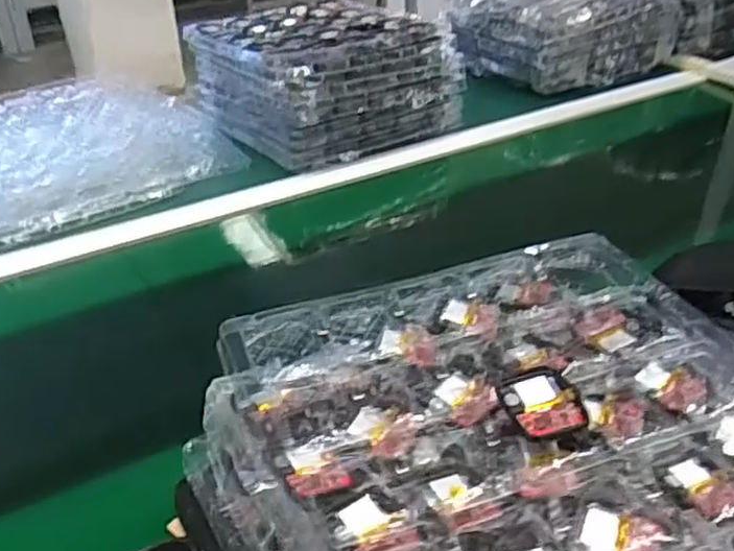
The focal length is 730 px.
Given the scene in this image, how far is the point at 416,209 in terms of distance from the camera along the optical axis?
1.052 metres

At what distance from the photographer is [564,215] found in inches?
58.88

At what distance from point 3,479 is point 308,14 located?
2.552 ft

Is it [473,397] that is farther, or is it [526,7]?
[526,7]

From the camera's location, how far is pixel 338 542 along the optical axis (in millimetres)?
315

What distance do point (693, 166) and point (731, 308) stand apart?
0.896 m

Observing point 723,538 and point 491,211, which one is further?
point 491,211

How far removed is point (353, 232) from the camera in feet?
3.327

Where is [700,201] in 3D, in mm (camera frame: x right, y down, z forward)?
(637, -140, 1424)

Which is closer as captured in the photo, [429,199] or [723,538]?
[723,538]

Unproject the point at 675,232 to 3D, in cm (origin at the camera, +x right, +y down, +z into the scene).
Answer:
(61.0, -8.5, 147.0)

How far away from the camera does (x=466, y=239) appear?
1543mm

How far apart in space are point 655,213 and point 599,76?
1.343 ft

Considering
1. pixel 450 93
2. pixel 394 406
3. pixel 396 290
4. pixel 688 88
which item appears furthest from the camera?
pixel 688 88

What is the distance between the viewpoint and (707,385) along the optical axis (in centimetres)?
39.8

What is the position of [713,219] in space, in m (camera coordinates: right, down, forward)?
(0.658, -0.105, 1.411)

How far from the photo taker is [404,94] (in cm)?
94.9

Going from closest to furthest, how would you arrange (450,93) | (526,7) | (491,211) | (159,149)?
(159,149) < (450,93) < (526,7) < (491,211)

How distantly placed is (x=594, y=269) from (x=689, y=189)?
1054 mm

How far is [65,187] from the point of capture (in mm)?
802

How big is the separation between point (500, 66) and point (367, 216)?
14.89 inches

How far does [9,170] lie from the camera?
2.587 feet

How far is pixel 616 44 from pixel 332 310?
0.885 meters
